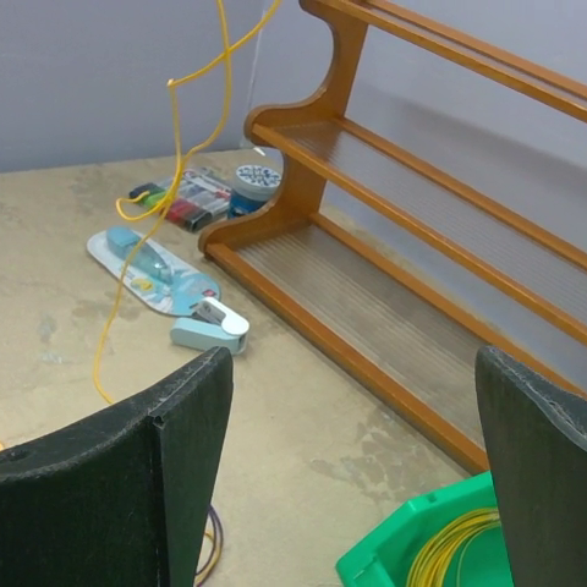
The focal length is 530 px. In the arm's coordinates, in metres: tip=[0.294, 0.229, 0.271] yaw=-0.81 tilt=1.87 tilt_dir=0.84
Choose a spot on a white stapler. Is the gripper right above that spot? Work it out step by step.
White stapler: pixel (217, 327)
Going straight down, the gripper lands: below the image
Gap right in the image ≈ -0.077 m
Gap up in the image ≈ 0.280 m
Image right, in the arm's axes = (cos(yaw), sin(yaw)) = (cos(-0.81), sin(-0.81)) = (0.689, -0.724)
Image up, in the arm's axes = (-sin(yaw), cos(yaw)) = (0.724, 0.689)
Move = gap right × image right + gap up × image up = -0.077 × (0.689, -0.724) + 0.280 × (0.724, 0.689) = (0.150, 0.249) m
Target = tip + move = (0.294, 0.229) + (0.150, 0.249) = (0.444, 0.478) m
Length of the move = √(0.150² + 0.249²) = 0.291 m
Lined up (within 0.02 m)? 0.291 ≥ 0.02, so no
